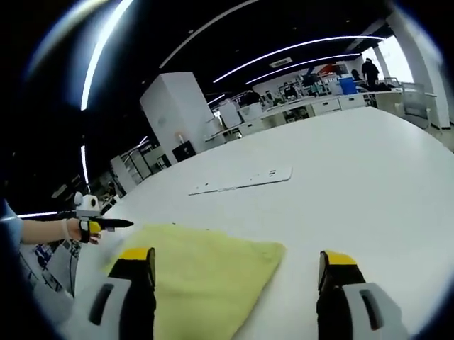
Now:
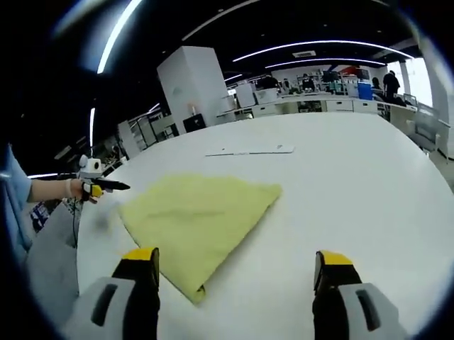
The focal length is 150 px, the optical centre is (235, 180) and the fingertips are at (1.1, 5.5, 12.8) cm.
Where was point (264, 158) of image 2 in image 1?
[257, 191]
